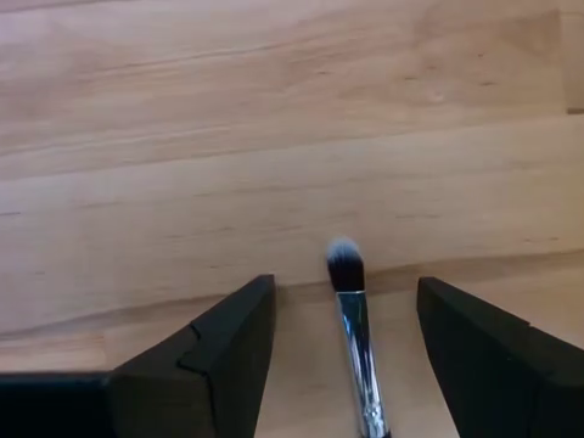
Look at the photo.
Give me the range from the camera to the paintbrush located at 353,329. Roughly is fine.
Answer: 0.10 m
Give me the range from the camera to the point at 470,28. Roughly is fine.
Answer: 0.10 m
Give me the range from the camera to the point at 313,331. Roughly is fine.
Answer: 0.10 m
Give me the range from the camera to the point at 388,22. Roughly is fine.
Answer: 0.10 m
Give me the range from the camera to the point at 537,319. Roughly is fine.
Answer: 0.10 m
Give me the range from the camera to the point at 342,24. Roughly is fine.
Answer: 0.10 m
